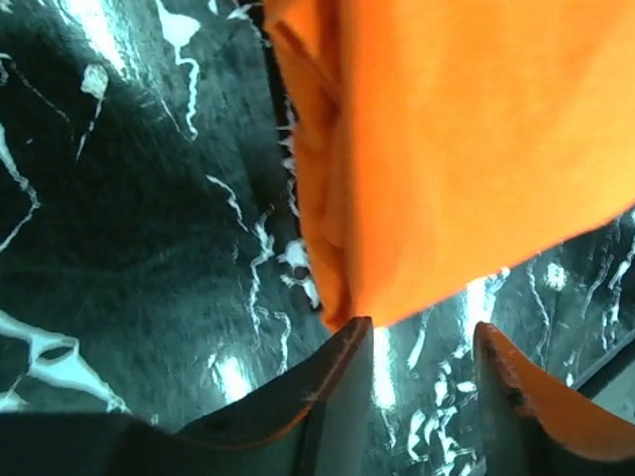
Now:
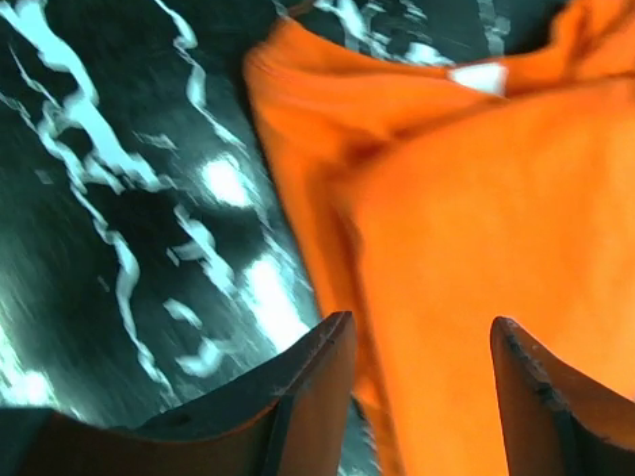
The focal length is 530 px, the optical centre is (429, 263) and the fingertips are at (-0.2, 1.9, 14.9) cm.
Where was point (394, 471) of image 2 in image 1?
[318, 216]
